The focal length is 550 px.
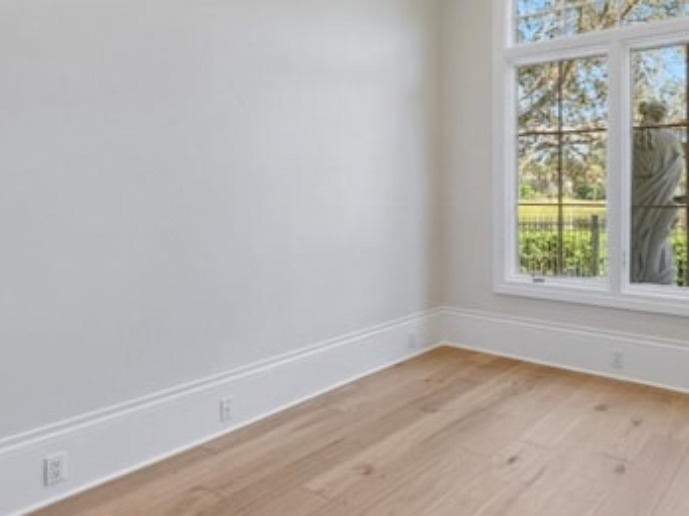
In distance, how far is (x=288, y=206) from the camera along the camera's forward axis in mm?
3289

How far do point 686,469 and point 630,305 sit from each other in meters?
1.23

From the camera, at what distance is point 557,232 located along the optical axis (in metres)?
3.84

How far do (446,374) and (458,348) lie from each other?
1.89 feet

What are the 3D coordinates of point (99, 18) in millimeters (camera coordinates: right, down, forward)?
(-1012, -1031, 2502)

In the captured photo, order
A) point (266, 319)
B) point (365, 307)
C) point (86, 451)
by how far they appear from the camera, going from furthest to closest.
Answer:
point (365, 307) > point (266, 319) > point (86, 451)

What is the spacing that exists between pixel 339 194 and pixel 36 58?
172cm

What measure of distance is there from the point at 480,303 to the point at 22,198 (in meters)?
2.94

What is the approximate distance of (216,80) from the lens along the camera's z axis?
2882 millimetres

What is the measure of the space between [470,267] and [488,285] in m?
0.20

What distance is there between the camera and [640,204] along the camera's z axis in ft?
11.0

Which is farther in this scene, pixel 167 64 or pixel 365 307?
pixel 365 307

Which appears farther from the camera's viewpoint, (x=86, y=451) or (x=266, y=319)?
(x=266, y=319)

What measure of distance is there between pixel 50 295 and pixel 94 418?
1.84 ft

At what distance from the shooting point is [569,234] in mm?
3771

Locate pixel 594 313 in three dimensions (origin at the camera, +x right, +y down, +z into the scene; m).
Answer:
(1.69, 0.38, 3.54)

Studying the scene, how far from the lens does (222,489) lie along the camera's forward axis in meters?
2.59

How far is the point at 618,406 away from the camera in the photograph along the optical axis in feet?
9.95

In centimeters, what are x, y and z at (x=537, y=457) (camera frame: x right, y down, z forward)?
(91, 93, 259)

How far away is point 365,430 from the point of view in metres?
3.03

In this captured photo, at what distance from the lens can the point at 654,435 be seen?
8.71 feet

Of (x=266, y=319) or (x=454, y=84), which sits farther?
(x=454, y=84)

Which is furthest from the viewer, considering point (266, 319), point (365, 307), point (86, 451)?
point (365, 307)
